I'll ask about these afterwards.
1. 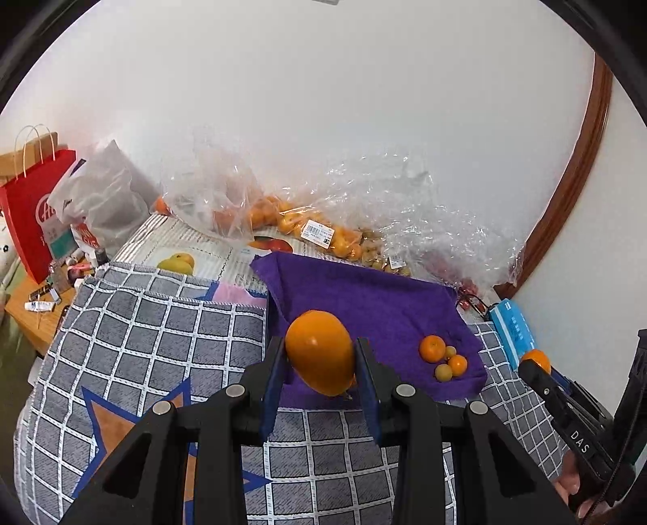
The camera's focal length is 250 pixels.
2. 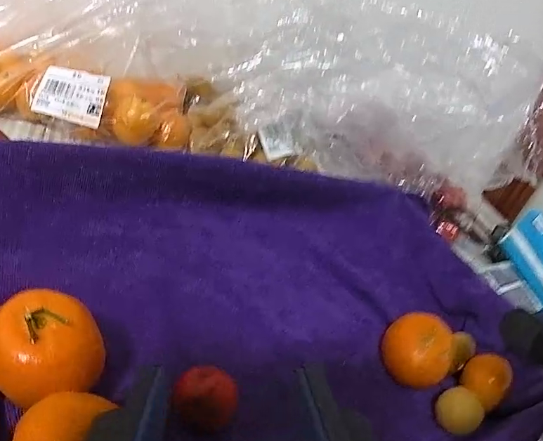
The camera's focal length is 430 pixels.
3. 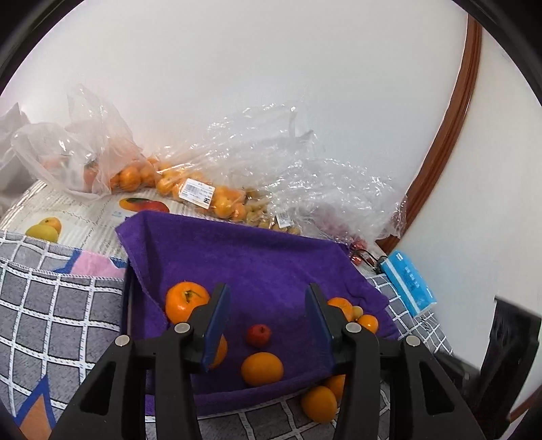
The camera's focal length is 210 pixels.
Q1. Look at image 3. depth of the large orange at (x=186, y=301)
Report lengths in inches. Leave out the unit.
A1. 6.0

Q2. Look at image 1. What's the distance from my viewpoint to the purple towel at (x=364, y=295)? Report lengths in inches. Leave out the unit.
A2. 15.7

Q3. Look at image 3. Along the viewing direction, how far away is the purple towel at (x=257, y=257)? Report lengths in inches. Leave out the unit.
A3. 11.7

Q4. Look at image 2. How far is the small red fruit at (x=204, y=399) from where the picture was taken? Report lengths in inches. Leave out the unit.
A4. 5.8

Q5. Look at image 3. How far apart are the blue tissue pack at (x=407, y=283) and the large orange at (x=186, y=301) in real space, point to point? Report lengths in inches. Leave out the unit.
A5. 17.0

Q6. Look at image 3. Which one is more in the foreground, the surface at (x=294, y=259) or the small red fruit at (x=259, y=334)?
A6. small red fruit at (x=259, y=334)

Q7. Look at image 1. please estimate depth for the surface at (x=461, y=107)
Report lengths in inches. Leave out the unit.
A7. 14.2

